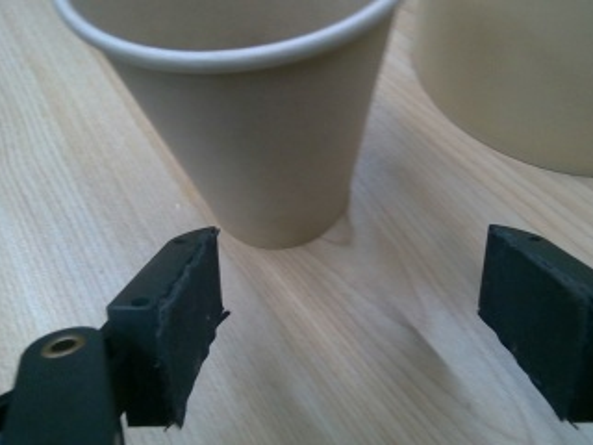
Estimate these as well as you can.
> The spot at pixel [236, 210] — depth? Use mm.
117
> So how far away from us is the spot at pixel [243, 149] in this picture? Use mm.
87
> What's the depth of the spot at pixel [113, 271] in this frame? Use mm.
137
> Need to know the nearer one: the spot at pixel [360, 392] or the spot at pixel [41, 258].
spot at pixel [360, 392]
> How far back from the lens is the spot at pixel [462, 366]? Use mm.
116
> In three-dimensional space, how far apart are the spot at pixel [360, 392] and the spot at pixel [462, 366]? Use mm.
31
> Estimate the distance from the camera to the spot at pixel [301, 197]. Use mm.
111
